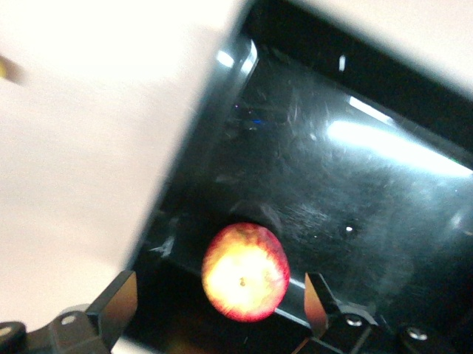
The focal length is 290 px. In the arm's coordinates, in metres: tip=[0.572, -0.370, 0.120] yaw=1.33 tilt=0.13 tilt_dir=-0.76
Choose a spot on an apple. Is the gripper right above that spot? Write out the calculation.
Apple: pixel (245, 271)
Spot straight below the gripper: (232, 233)
Gap right in the image ≈ 0.012 m
Gap up in the image ≈ -0.024 m
Image right, in the arm's axes = (cos(yaw), sin(yaw)) = (cos(1.33), sin(1.33)) = (0.238, 0.971)
Image up, in the arm's axes = (-sin(yaw), cos(yaw)) = (-0.971, 0.238)
Move = gap right × image right + gap up × image up = 0.012 × (0.238, 0.971) + (-0.024) × (-0.971, 0.238) = (0.026, 0.006) m
Goal = tip + move = (0.572, -0.370) + (0.026, 0.006) = (0.598, -0.364) m
Length of the move = √(0.026² + 0.006²) = 0.027 m
Lined up (within 0.02 m)? 0.027 ≥ 0.02, so no
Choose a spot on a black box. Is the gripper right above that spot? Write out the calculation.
Black box: pixel (354, 192)
Spot straight below the gripper: (232, 233)
Gap right in the image ≈ 0.112 m
Gap up in the image ≈ 0.027 m
Image right, in the arm's axes = (cos(yaw), sin(yaw)) = (cos(1.33), sin(1.33)) = (0.238, 0.971)
Image up, in the arm's axes = (-sin(yaw), cos(yaw)) = (-0.971, 0.238)
Move = gap right × image right + gap up × image up = 0.112 × (0.238, 0.971) + 0.027 × (-0.971, 0.238) = (0.000, 0.115) m
Goal = tip + move = (0.572, -0.370) + (0.000, 0.115) = (0.572, -0.255) m
Length of the move = √(0.000² + 0.115²) = 0.115 m
Lined up (within 0.02 m)? 0.115 ≥ 0.02, so no
